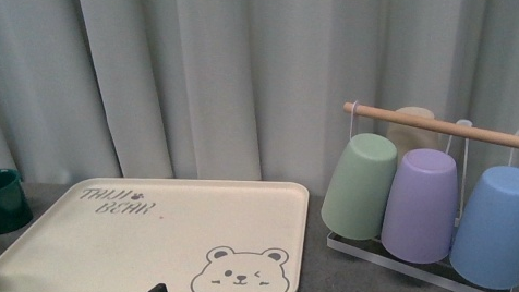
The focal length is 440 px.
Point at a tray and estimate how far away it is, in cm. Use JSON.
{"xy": [221, 241], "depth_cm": 59.0}
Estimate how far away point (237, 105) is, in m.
0.625
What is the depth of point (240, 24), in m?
0.568
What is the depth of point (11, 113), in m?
0.692
